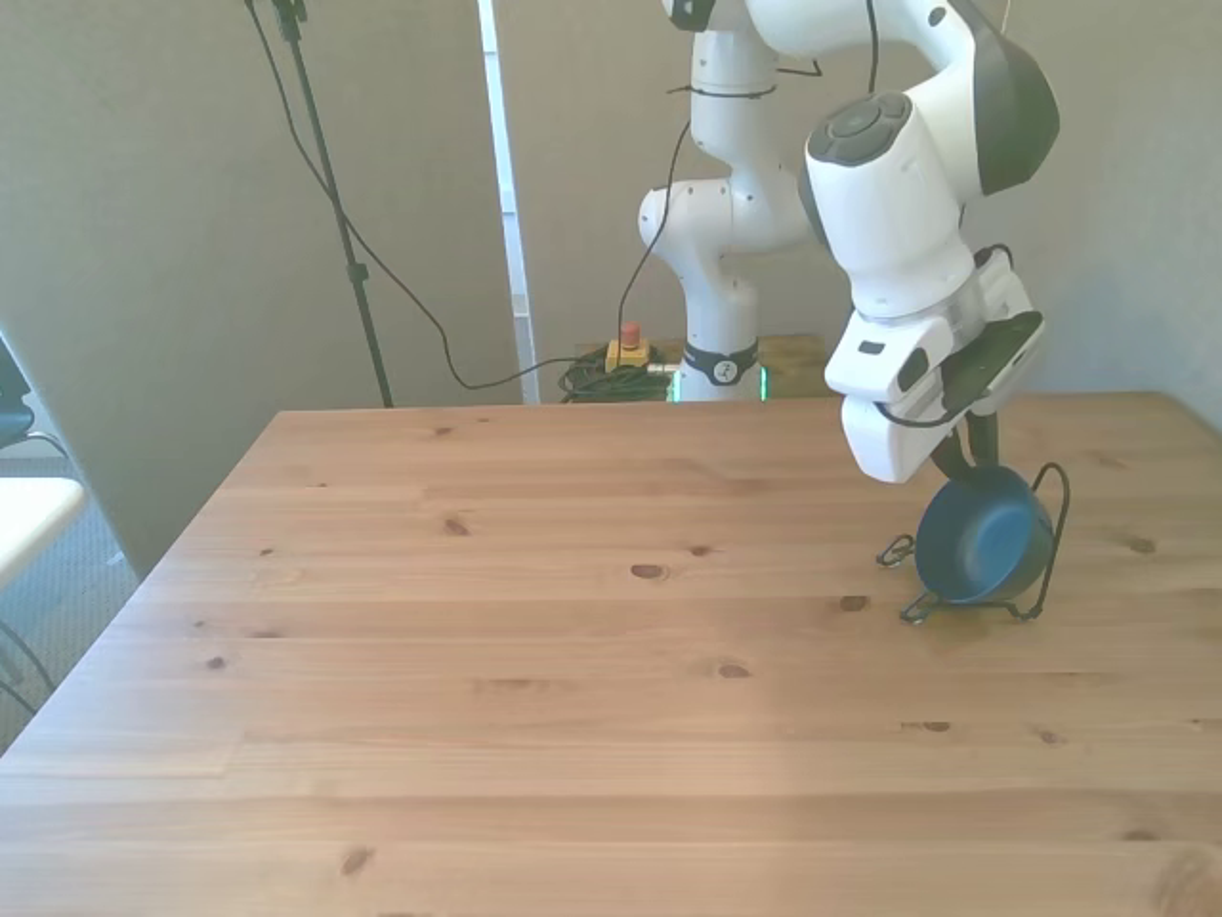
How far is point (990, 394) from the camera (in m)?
0.63
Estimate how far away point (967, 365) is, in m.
0.59
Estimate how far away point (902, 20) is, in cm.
62.8
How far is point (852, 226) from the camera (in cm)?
50.2
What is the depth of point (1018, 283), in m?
0.60
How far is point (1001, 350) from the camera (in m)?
0.61
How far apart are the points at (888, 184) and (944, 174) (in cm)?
4.7
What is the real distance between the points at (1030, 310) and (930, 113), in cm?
18.9
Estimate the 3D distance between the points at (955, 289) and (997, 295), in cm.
9.2
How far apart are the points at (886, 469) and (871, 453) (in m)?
0.02
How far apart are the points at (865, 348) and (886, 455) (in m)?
0.08
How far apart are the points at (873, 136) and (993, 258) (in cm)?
19.4
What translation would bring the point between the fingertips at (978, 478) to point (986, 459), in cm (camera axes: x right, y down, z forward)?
0.5, -1.7, -0.3
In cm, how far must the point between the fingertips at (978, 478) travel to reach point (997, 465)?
2.0
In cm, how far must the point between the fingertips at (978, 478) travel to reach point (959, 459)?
5.7
